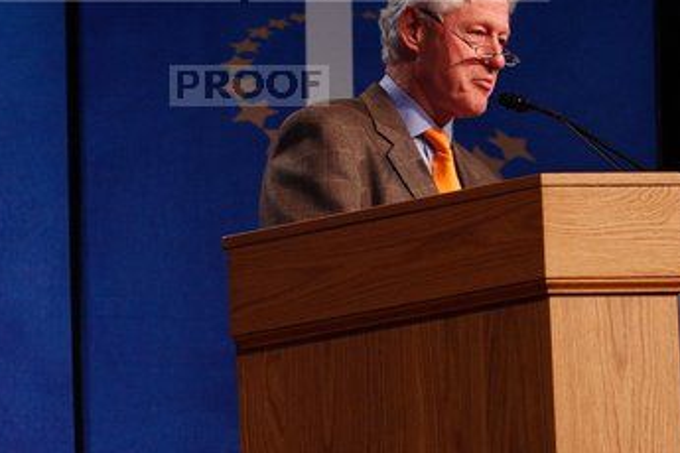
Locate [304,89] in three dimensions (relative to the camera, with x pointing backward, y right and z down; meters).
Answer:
(-9.96, -0.08, -0.30)

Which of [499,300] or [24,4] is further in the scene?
[24,4]

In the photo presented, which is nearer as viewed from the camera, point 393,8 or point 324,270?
point 324,270

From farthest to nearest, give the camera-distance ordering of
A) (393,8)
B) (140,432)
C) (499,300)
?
1. (140,432)
2. (393,8)
3. (499,300)

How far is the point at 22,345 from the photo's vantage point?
925 centimetres

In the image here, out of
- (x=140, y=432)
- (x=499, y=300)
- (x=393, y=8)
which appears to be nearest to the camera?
(x=499, y=300)

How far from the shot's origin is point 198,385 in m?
9.49

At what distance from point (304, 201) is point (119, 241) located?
3.02 meters

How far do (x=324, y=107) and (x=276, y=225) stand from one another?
46cm

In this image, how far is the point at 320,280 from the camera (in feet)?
18.5

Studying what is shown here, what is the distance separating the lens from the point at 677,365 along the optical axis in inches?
205

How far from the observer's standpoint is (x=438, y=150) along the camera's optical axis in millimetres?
7267

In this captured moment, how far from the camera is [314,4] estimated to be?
32.9ft

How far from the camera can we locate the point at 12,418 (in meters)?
9.16

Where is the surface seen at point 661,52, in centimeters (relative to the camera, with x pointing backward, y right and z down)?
(-1048, 74, -40)

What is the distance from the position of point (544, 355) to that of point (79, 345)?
432 cm

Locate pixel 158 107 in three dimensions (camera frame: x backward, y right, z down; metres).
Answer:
(-9.73, -0.39, -0.26)

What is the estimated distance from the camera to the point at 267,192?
6.66 meters

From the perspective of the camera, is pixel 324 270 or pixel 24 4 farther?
pixel 24 4

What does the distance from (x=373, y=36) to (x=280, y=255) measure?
14.3 ft

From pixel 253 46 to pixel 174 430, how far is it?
977mm

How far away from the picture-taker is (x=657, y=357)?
5.21 m

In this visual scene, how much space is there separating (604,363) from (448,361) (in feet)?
0.79
